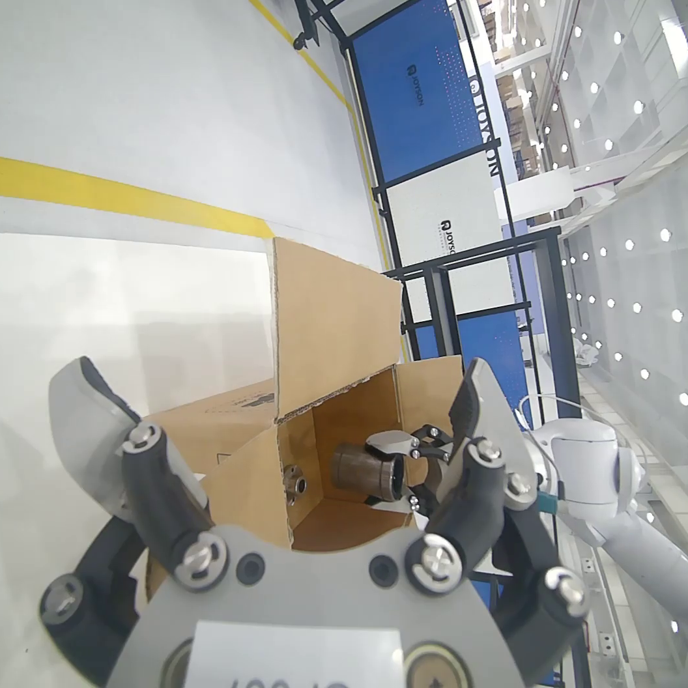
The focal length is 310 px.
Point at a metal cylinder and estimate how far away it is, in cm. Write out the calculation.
Position in the image: (355, 469)
Edges: (331, 463), (403, 480)
Size in pixels = √((403 − 331)² + (480 − 463)²) = 74 px
Physical size ≈ 8.0 cm
Depth = focal length × physical size ÷ size in pixels = 310 × 8.0 ÷ 74 = 33.5 cm
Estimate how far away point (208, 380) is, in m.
0.366
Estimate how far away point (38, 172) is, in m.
0.760
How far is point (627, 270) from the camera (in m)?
3.942
